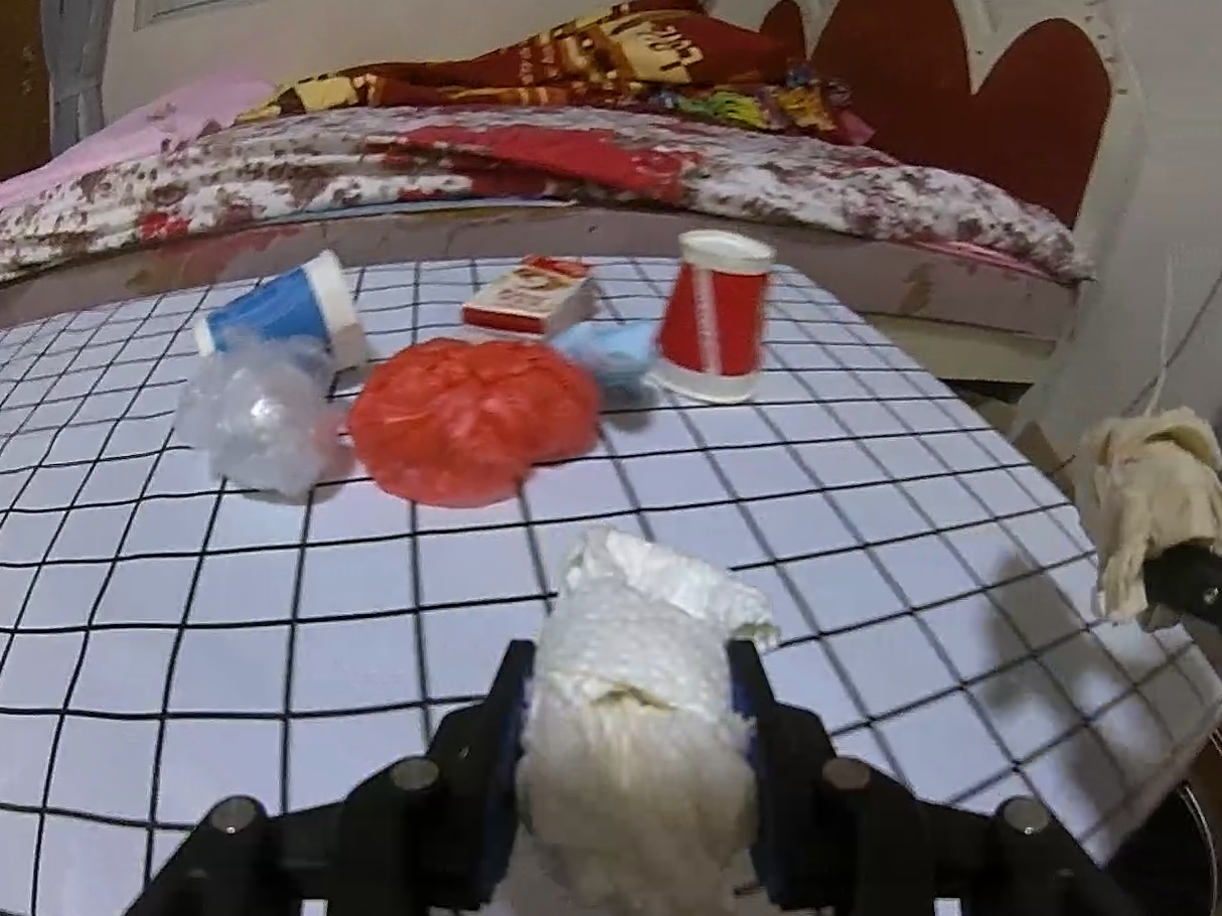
In this picture, the red cup at 709,341 is positioned, with respect to the red bag at 452,424, to the right.
To get to the spot where the red cup at 709,341 is, the small carton at 542,296 should go, by the camera's axes, 9.3 centimetres right, 3.5 centimetres down and 2.7 centimetres back.
